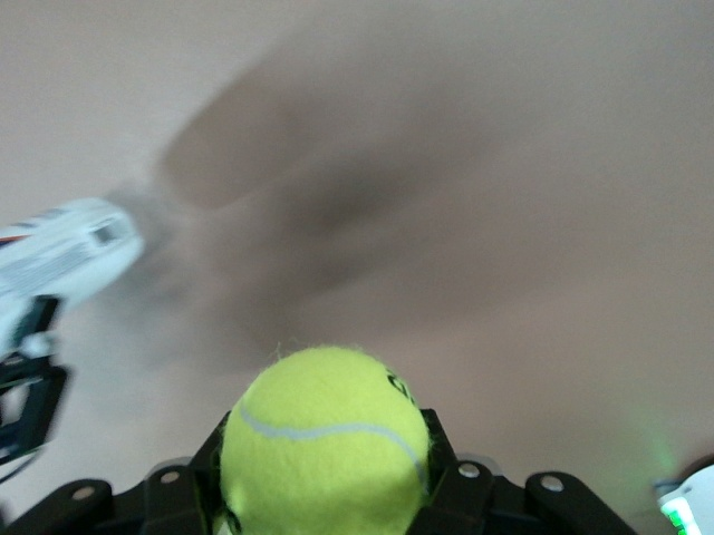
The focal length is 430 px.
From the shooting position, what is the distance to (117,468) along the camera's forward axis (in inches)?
32.13

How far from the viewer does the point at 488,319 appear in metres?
0.44

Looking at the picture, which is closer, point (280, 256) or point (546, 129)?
point (546, 129)

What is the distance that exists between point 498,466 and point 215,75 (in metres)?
0.57

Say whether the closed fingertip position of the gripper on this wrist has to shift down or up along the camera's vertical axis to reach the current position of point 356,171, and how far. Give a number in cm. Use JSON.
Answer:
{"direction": "up", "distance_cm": 14.7}

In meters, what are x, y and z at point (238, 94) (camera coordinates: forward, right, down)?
(0.364, -0.103, -0.149)

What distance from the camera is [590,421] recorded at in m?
0.49

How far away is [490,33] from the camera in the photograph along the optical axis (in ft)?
0.98

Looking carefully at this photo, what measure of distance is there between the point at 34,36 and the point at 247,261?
26.9cm

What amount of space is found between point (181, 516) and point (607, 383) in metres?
0.48

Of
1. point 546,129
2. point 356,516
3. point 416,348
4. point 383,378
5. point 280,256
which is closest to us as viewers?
point 356,516

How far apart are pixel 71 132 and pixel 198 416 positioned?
436mm

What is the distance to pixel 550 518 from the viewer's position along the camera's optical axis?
0.316 ft

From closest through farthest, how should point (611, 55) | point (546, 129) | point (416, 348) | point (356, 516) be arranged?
point (356, 516) → point (611, 55) → point (546, 129) → point (416, 348)

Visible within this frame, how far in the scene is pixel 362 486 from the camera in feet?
0.34

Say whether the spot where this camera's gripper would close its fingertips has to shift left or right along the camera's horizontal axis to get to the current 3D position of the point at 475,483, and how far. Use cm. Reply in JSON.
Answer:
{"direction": "right", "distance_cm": 3.9}

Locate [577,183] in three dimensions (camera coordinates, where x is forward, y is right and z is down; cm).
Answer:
(34.5, 17.5, -6.9)

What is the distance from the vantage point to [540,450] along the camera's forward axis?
543 mm

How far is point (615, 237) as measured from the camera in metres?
0.36

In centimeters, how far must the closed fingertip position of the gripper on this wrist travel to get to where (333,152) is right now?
26.7

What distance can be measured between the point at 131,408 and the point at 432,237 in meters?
0.57

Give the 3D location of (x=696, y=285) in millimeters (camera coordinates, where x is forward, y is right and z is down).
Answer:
(373, 294, 15)

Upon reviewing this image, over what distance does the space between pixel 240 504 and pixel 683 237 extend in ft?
1.29

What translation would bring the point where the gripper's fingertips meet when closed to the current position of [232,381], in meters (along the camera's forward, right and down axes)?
(0.434, -0.165, 0.096)

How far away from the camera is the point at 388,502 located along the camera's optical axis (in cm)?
10.5

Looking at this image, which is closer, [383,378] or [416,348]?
[383,378]

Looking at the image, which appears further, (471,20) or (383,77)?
(383,77)
